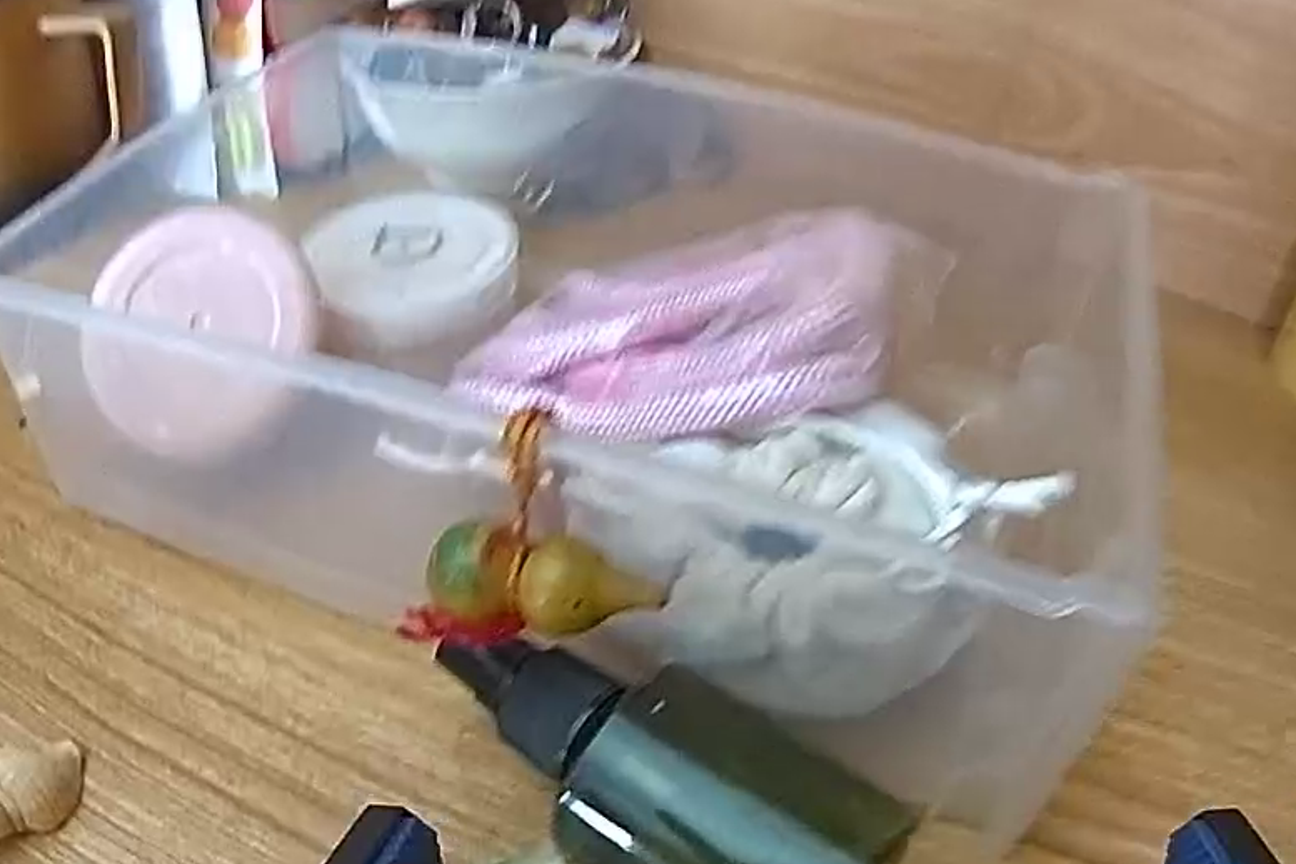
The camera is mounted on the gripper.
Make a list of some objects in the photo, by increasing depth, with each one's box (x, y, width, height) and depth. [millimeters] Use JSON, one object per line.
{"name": "pink striped cloth", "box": [452, 208, 460, 232], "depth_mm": 212}
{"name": "pink round container", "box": [82, 205, 238, 259], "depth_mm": 213}

